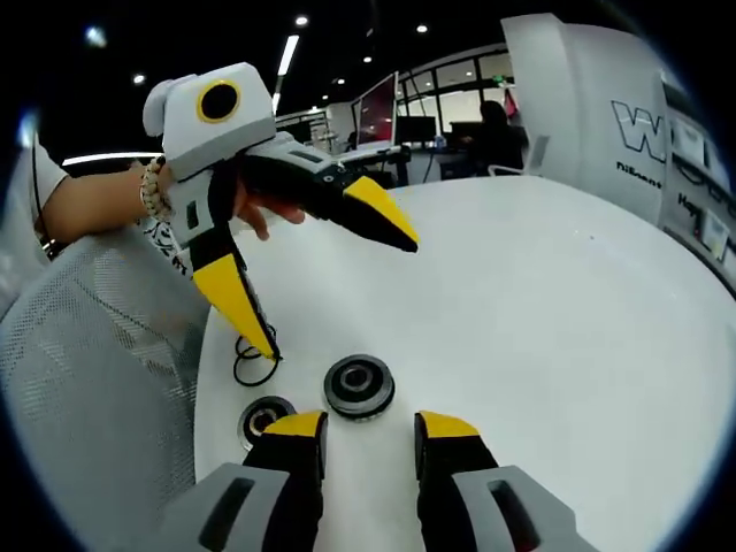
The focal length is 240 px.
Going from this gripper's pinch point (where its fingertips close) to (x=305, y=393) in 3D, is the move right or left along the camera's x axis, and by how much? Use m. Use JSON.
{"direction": "left", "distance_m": 0.050}

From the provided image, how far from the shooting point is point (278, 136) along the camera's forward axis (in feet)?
0.447

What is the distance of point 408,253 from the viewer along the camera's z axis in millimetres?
301

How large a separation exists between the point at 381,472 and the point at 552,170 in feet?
7.175

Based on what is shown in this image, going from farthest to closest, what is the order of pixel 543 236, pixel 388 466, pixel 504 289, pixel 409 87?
pixel 409 87 > pixel 543 236 > pixel 504 289 > pixel 388 466

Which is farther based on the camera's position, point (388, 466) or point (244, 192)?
point (244, 192)

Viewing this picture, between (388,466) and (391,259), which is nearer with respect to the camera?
(388,466)

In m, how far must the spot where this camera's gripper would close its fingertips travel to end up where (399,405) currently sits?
0.022

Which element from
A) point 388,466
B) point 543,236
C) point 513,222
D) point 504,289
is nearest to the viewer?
point 388,466

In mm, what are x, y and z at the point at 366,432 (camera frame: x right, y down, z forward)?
(-3, 83, 127)

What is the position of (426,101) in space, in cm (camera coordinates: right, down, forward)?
(96.5, -335.0, 325.3)

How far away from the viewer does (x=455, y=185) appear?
0.618m

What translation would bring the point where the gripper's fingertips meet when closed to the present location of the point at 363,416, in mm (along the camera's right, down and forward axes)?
(-8, 10, 1)

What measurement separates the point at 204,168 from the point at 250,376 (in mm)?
156

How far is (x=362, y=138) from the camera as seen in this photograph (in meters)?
0.771

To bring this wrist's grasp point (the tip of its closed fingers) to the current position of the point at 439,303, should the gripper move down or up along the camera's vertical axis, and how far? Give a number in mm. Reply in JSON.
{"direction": "up", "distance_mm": 51}

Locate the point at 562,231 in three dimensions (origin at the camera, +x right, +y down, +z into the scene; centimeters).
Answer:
(33.7, -10.5, 32.1)

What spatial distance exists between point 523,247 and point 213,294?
34.3 cm

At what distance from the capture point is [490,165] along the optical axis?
1.644 metres

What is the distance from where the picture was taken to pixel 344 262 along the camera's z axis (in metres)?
0.302

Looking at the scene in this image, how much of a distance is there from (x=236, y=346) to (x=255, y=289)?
100mm

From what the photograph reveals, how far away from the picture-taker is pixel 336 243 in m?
0.357

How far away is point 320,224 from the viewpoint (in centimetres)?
44.5

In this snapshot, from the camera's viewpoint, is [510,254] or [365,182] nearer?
[365,182]

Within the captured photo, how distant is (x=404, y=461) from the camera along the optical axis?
0.357 feet

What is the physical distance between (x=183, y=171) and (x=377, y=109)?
727 millimetres

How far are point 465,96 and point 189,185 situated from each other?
13.332ft
